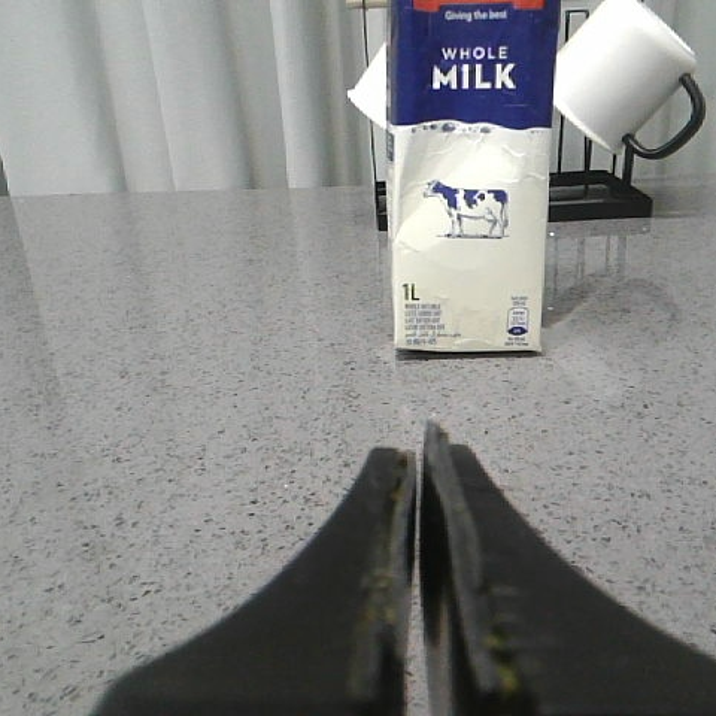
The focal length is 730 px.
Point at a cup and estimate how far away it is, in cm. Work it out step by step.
Position in the image: (622, 63)
Edge pixels: (573, 34), (692, 136)
Apparent size = sqrt((692 - 573)^2 + (136 - 34)^2) = 157 px
Real size: about 11.6 cm
Depth = focal length * real size / apparent size = 730 * 11.6 / 157 = 53.9 cm
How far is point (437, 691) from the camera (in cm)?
9.5
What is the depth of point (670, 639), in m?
0.07
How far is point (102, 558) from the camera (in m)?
0.24
